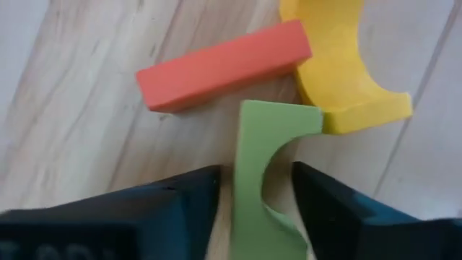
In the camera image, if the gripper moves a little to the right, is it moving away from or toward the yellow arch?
Toward
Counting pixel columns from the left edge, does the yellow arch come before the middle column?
No
